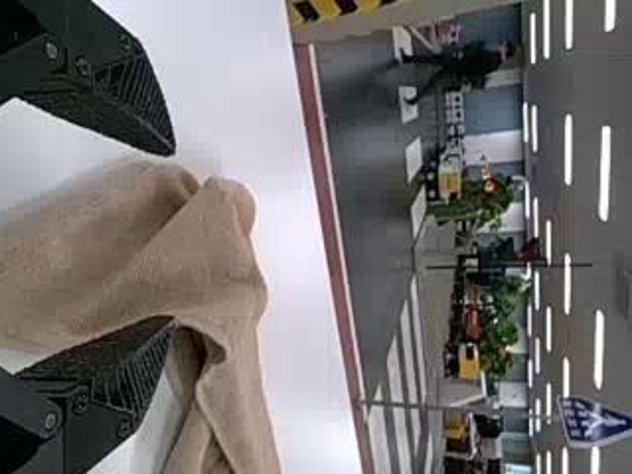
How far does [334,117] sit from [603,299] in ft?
16.671

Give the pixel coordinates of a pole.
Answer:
[455,407]

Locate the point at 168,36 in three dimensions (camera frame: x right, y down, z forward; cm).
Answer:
(-13.4, -18.3, 39.1)

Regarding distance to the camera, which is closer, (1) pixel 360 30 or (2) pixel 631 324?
(1) pixel 360 30

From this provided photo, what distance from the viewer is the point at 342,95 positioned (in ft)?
12.094

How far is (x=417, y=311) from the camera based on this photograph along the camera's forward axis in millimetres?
6621

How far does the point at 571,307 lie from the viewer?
8017 mm

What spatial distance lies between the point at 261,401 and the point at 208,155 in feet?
0.827

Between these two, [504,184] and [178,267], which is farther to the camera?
[504,184]

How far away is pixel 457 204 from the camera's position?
8.668 m

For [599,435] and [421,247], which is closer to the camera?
[599,435]

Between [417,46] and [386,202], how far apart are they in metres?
5.574

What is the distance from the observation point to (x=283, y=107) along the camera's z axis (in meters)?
0.579

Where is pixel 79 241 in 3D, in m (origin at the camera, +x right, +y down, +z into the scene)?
(-0.151, 0.003, 0.279)

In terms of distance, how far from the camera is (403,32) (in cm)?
701.7

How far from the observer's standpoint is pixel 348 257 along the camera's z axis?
3625mm

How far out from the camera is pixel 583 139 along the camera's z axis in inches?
261.13

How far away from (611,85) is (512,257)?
2634 mm
